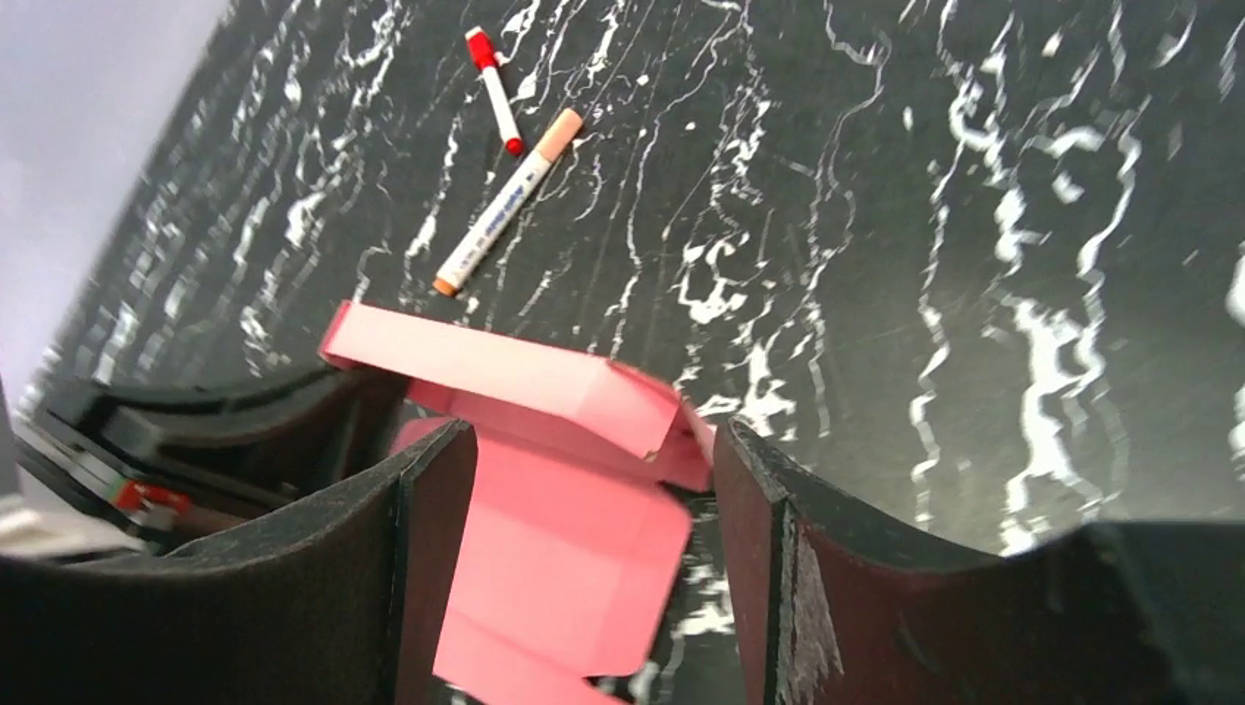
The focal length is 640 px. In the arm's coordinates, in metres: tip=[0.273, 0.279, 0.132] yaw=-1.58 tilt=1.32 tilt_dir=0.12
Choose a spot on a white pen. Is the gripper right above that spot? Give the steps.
White pen: at (491, 223)
Going straight down, the gripper lands at: (741, 512)
Error right in the picture ≈ -0.119 m
Error up in the picture ≈ 0.162 m
Picture right, in the arm's axes = (cos(yaw), sin(yaw)) = (cos(-1.58), sin(-1.58)) = (-0.009, -1.000)
Picture up, in the arm's axes = (-sin(yaw), cos(yaw)) = (1.000, -0.009)
Move = error right × picture right + error up × picture up = -0.119 × (-0.009, -1.000) + 0.162 × (1.000, -0.009) = (0.163, 0.118) m
Goal = tip + move = (0.273, 0.279) + (0.163, 0.118) = (0.436, 0.397) m
Length of the move = √(0.163² + 0.118²) = 0.201 m
Lined up (within 0.02 m)? 0.201 ≥ 0.02, so no
